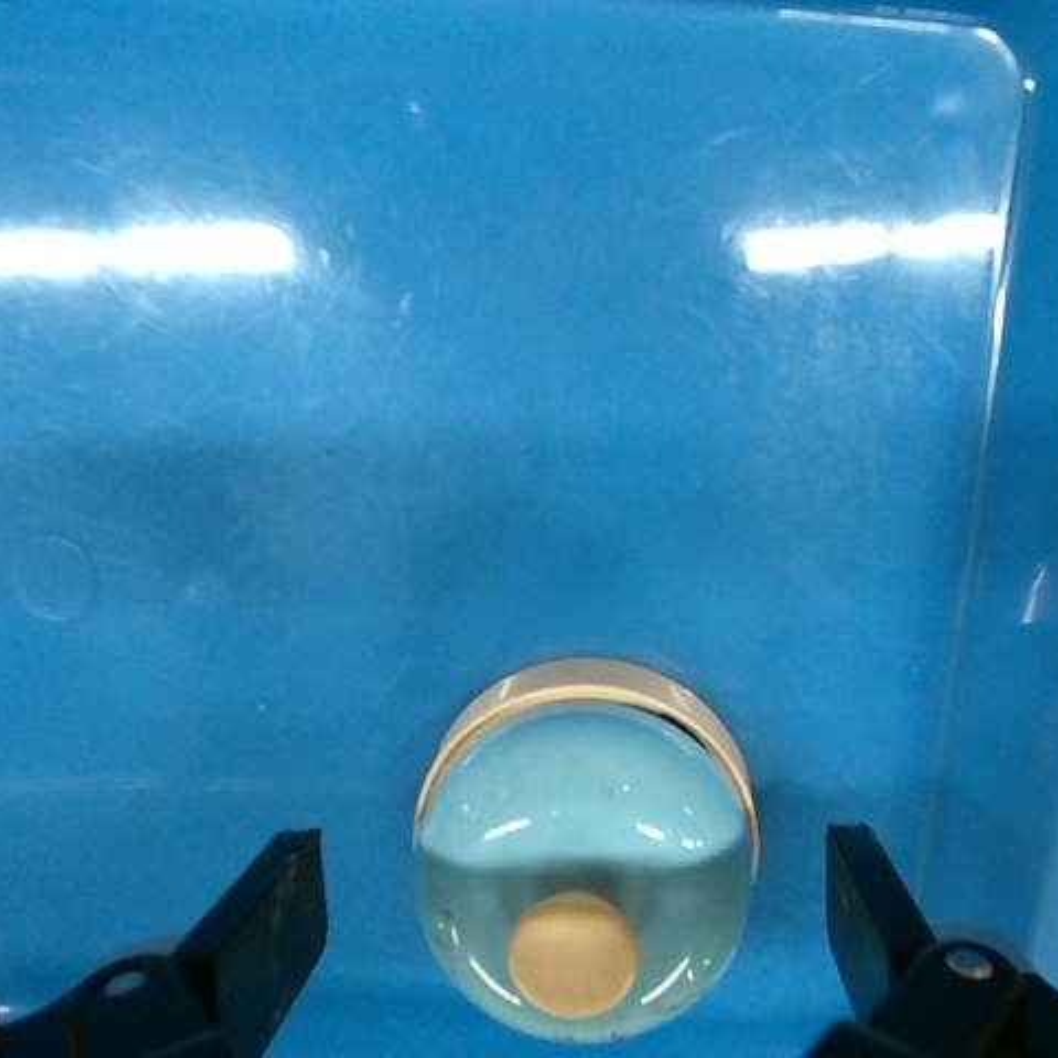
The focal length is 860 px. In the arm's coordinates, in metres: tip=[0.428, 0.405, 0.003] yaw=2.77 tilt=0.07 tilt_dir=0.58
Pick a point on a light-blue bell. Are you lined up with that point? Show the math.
Light-blue bell: pixel (585, 794)
Spot straight below the gripper: (574, 842)
Error right in the picture ≈ 0.005 m
Error up in the picture ≈ 0.025 m
Picture right, in the arm's axes = (cos(yaw), sin(yaw)) = (cos(2.77), sin(2.77)) = (-0.932, 0.363)
Picture up, in the arm's axes = (-sin(yaw), cos(yaw)) = (-0.363, -0.932)
Move = error right · picture right + error up · picture up = 0.005 · (-0.932, 0.363) + 0.025 · (-0.363, -0.932) = (-0.014, -0.021) m
Goal = tip + move = (0.428, 0.405) + (-0.014, -0.021) = (0.414, 0.384) m
Length of the move = √((-0.014)² + (-0.021)²) = 0.025 m
Lined up (within 0.02 m)? 0.025 ≥ 0.02, so no
